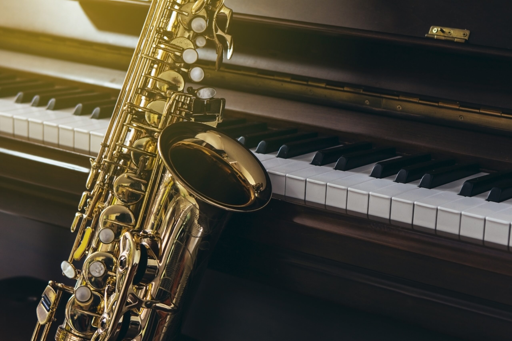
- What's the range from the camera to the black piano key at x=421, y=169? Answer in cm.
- 85 cm
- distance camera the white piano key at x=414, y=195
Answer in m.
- 0.79 m
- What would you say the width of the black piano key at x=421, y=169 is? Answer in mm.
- 13 mm
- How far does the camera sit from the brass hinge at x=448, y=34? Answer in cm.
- 89 cm
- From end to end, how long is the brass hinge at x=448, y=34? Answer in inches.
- 2 in
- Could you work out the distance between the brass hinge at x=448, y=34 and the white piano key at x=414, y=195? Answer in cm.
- 20 cm
